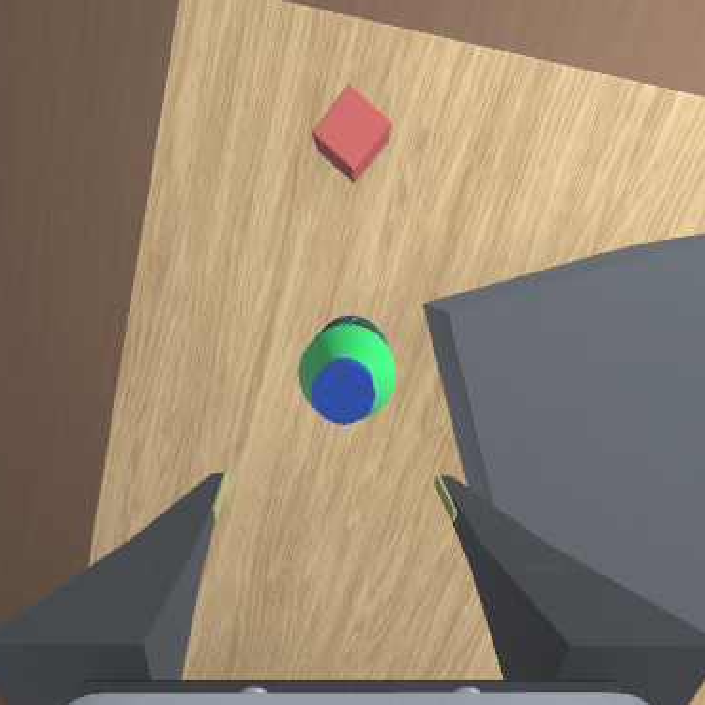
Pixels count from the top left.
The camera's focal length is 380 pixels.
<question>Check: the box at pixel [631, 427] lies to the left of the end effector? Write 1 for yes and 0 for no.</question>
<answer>0</answer>
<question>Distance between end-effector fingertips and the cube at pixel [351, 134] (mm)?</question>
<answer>about 214 millimeters</answer>
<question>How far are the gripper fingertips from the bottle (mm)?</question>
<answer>about 59 millimeters</answer>
